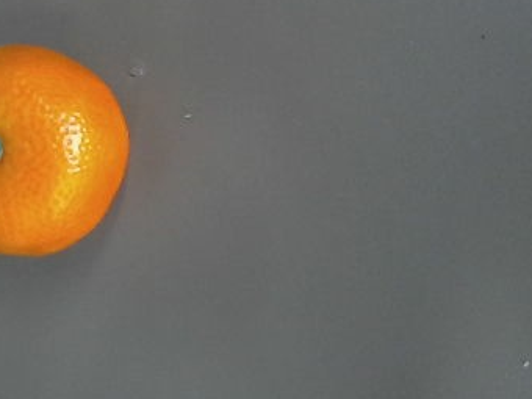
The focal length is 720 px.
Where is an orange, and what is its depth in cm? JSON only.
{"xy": [19, 127], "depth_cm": 22.6}
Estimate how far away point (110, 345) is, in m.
0.279
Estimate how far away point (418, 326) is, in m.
0.259
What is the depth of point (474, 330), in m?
0.256
